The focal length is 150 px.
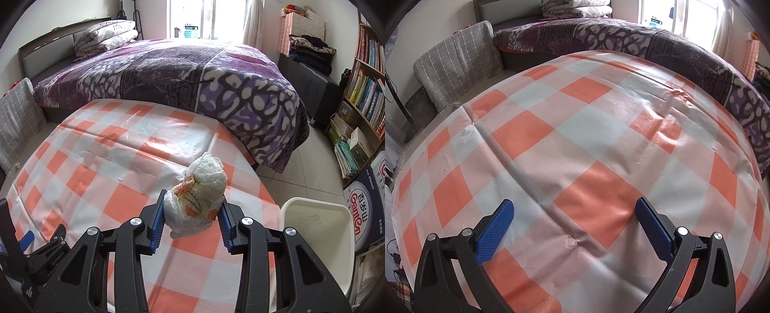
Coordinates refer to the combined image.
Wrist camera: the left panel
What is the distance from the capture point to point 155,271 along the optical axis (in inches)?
5.31

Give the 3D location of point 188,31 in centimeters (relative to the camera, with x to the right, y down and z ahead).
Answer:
(-6.4, -209.4, 179.8)

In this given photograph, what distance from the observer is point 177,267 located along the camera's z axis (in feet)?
0.460

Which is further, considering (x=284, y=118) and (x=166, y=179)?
(x=284, y=118)

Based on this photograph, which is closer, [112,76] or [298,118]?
[298,118]

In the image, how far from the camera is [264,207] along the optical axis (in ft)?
0.670

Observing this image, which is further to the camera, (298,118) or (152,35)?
(152,35)

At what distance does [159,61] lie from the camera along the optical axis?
0.390 m

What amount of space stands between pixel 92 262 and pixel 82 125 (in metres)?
0.374

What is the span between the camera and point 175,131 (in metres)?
0.295

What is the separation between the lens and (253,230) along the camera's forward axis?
0.220ft

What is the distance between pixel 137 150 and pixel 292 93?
399 mm

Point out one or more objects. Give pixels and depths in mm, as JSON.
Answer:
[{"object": "crumpled wrapper wad", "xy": [198, 205], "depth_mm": 96}]

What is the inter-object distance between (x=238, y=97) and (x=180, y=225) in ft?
1.066

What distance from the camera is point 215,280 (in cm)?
13.0

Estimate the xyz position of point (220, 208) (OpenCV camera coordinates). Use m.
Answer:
(0.020, 0.036, 0.099)

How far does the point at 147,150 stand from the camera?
25.2cm

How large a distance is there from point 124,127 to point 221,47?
2.410 feet
